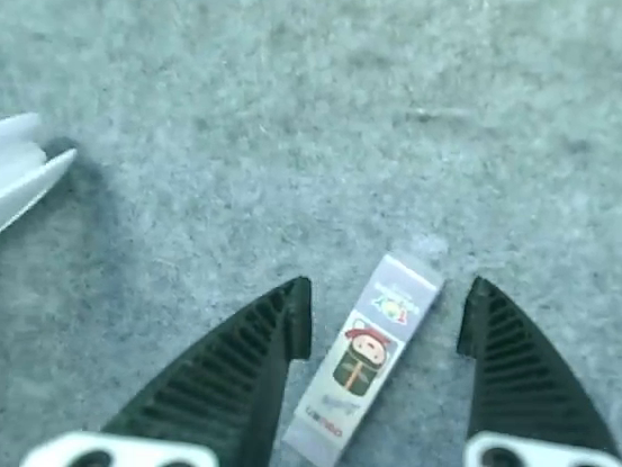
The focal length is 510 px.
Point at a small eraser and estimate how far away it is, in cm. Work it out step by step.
Location: (403, 287)
Edge pixels: (334, 343), (387, 375)
Apparent size = sqrt((387 - 334)^2 + (375 - 343)^2) = 62 px
Real size: about 1.6 cm
Depth = focal length * real size / apparent size = 510 * 1.6 / 62 = 13.2 cm
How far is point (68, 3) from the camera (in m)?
0.170
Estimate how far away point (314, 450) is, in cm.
13.8
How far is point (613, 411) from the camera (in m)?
0.126
